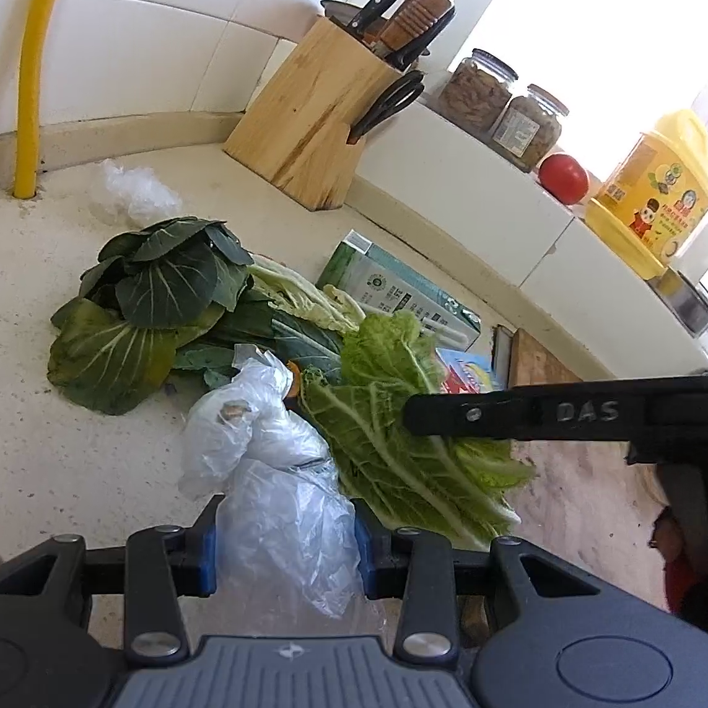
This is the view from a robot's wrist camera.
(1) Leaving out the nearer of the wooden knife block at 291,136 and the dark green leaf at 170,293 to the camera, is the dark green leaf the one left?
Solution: no
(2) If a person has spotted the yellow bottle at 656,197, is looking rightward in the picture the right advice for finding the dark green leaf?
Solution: no
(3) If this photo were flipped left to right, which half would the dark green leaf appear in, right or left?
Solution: right
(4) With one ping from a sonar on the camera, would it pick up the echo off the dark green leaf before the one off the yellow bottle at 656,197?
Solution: yes
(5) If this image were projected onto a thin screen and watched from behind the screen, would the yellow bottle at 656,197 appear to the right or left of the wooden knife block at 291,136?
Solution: left
